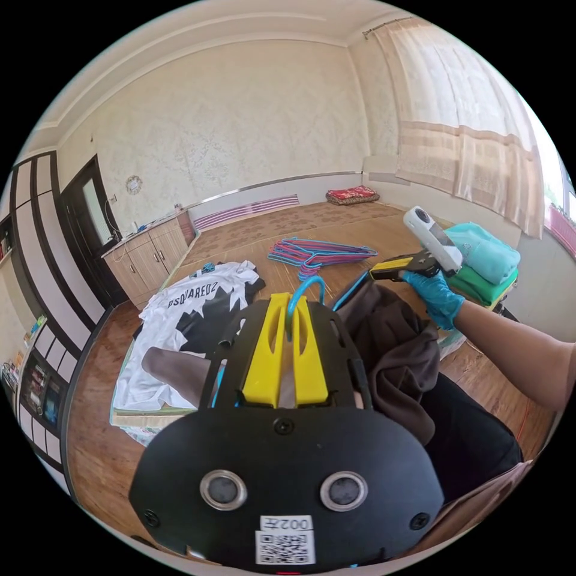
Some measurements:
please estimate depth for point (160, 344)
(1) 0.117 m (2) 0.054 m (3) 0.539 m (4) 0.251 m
(3) 0.539 m

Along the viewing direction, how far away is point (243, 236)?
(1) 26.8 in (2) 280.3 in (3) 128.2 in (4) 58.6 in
(4) 58.6 in

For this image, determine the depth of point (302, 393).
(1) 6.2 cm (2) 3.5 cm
(1) 6.2 cm

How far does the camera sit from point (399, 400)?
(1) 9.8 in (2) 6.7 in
(1) 9.8 in

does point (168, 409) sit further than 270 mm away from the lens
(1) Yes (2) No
(1) Yes

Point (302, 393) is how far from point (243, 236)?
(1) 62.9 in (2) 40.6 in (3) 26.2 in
(1) 62.9 in

